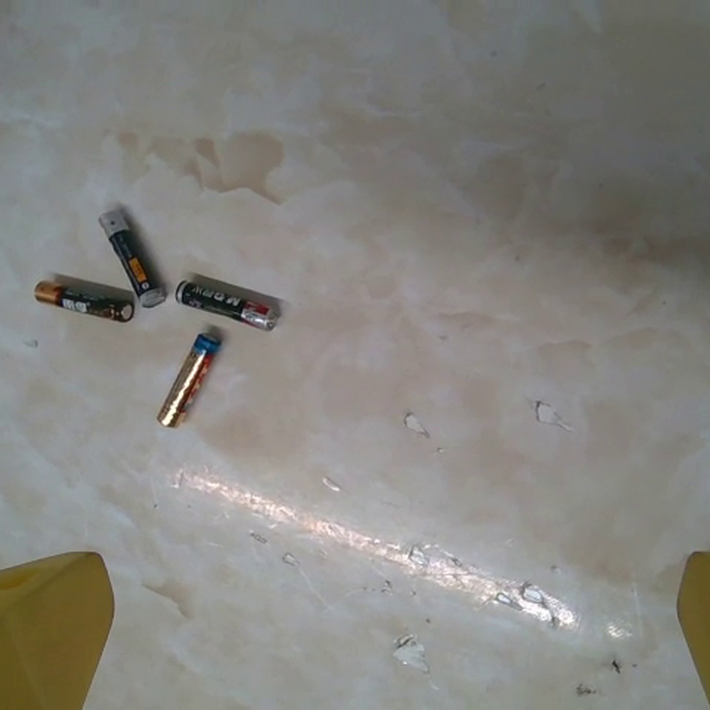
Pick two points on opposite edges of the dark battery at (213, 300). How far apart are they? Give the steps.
True span ≈ 4.4 cm
Endpoints: (176, 289), (276, 321)
Span in pixels = √((276 − 176)² + (321 − 289)²) = 105 px
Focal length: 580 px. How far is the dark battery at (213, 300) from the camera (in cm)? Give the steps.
Depth = focal length × true span ÷ span in pixels = 580 × 4.4 ÷ 105 = 24.3 cm
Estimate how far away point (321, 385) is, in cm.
24.0
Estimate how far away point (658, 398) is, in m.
0.215
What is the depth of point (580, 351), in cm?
21.9
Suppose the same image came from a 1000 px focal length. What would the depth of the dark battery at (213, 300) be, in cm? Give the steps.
Depth = focal length × true span ÷ span in pixels = 1000 × 4.4 ÷ 105 = 41.9 cm
